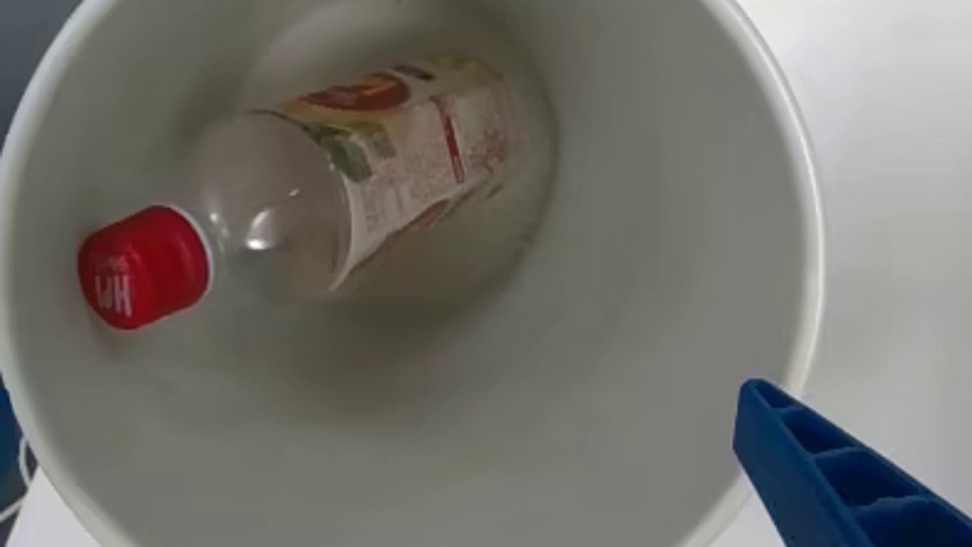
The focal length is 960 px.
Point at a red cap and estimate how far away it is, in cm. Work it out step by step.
Pixel: (142, 267)
Edge pixels: (83, 292), (202, 242)
Size in pixels = √((202 − 83)² + (292 − 242)²) = 129 px
Actual size ≈ 3.7 cm
Distance from the camera = focal length × actual size / size in pixels = 960 × 3.7 / 129 = 27.5 cm
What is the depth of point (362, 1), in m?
0.451
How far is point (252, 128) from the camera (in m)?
0.318
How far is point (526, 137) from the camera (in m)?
0.434
